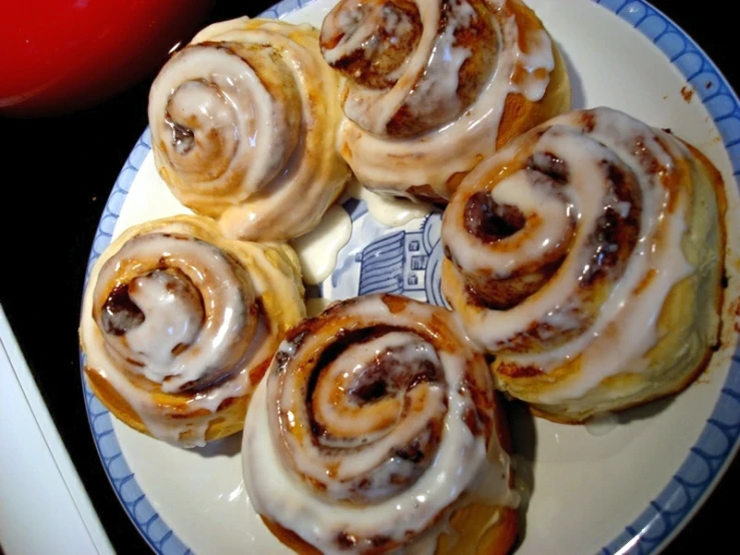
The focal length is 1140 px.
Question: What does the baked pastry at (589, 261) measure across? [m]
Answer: 0.100

